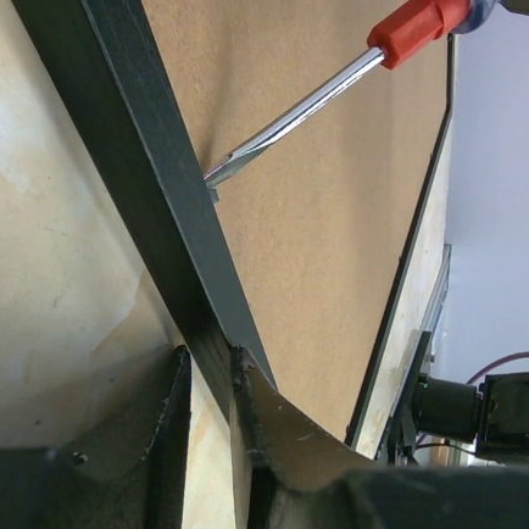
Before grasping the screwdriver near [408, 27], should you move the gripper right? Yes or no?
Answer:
yes
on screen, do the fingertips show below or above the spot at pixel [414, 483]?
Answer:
above
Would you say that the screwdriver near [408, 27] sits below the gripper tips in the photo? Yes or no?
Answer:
no
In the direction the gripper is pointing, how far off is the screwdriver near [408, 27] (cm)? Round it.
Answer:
5
